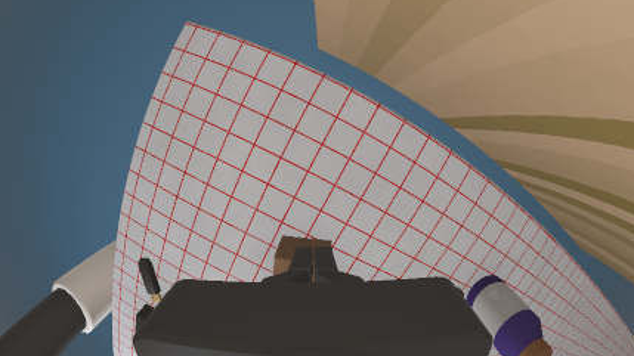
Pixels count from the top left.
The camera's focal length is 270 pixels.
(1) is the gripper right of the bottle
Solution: No.
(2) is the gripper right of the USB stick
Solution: Yes.
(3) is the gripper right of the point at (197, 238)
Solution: Yes.
